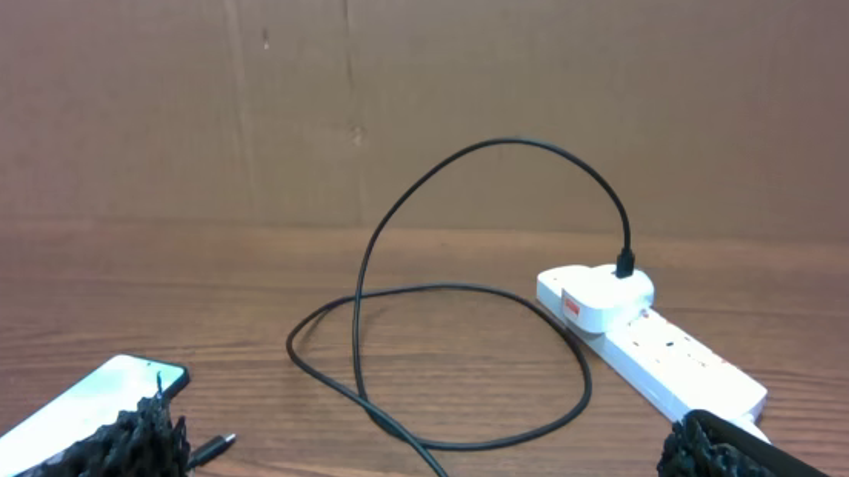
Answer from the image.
Operator: Distance the end effector must still advance to come level with the phone?
(A) 213 mm (B) 403 mm
Robot: A
Operator: how far away is the white plug from the camera in this shot
(A) 208 mm (B) 125 mm (C) 347 mm (D) 75 mm
Robot: C
Operator: left shift needed to align gripper with the white plug?
(A) No (B) Yes
Robot: A
